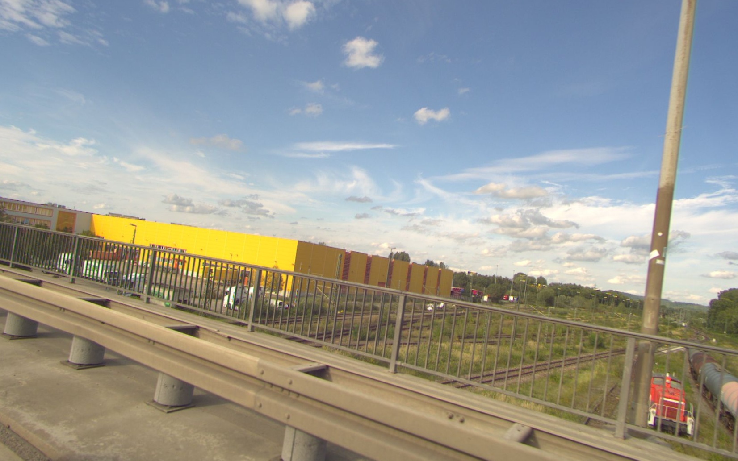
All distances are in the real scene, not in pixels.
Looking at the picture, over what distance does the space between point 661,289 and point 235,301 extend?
18.5ft

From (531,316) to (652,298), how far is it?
3.79 feet

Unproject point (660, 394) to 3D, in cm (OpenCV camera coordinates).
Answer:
(2513, 1365, 3715)

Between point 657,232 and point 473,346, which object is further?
point 473,346

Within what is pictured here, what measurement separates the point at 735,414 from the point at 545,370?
22.1m

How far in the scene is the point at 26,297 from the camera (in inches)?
167

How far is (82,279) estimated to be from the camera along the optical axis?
29.6 feet

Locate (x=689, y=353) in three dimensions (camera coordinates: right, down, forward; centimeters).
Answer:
(286, 105, 384)

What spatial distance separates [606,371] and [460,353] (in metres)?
24.8

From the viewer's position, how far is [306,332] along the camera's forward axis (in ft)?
192

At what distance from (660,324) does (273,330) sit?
53087 mm

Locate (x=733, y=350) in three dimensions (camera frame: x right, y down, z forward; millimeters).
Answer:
(3137, 999, 3712)

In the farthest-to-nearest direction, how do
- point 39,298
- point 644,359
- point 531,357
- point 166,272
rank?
point 531,357
point 166,272
point 644,359
point 39,298

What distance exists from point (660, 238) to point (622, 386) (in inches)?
2405

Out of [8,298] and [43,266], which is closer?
[8,298]

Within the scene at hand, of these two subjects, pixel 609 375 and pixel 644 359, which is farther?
pixel 609 375

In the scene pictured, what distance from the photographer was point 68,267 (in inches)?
370

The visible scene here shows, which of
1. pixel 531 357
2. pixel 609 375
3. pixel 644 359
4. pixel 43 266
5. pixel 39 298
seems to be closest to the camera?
pixel 39 298

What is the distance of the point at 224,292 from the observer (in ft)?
22.8

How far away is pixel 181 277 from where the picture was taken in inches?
296

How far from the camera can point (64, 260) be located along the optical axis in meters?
9.49

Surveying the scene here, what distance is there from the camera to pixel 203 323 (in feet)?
149

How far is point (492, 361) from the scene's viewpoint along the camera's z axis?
189 ft
